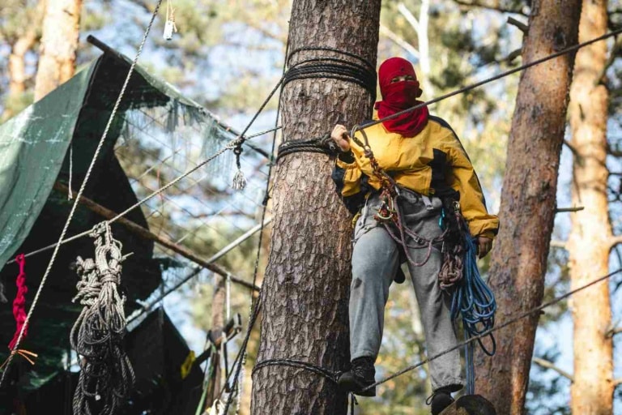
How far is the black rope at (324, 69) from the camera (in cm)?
741.4
